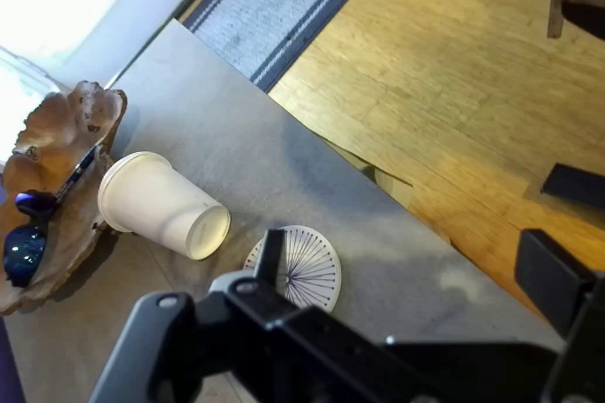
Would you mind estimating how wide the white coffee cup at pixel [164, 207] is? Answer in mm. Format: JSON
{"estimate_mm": 72}
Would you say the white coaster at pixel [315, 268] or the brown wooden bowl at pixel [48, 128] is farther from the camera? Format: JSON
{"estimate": "brown wooden bowl"}
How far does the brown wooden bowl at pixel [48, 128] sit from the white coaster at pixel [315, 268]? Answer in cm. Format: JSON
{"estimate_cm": 47.4}
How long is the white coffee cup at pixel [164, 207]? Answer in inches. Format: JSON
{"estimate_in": 5.2}
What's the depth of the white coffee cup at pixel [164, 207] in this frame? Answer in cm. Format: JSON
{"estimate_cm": 40.5}
